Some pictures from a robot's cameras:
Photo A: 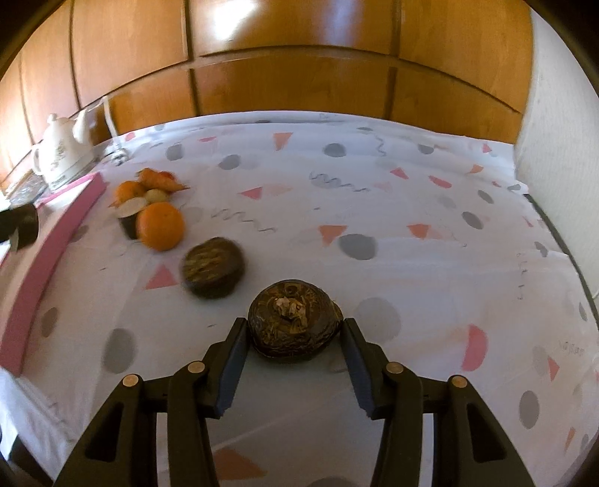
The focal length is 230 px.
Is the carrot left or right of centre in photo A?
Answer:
left
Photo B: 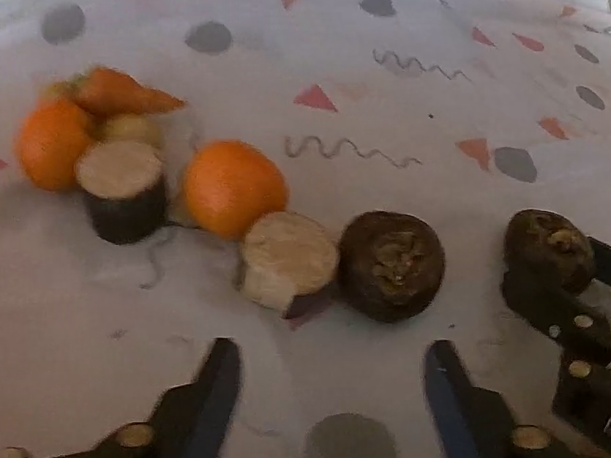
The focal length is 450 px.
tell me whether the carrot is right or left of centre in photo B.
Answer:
left
